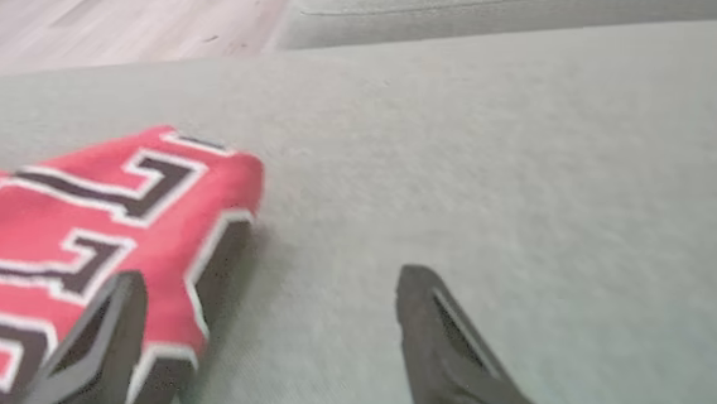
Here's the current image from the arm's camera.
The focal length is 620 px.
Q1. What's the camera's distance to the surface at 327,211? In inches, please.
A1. 8.5 in

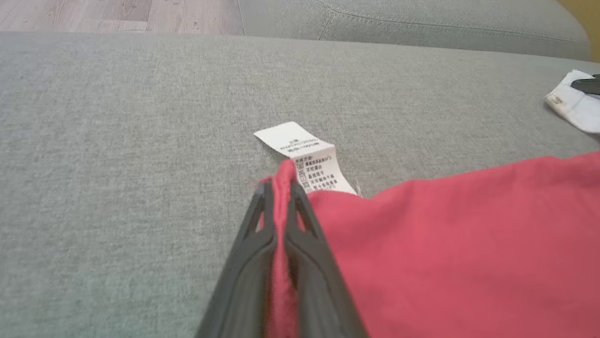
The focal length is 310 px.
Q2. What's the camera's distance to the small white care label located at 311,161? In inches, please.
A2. 5.7 in

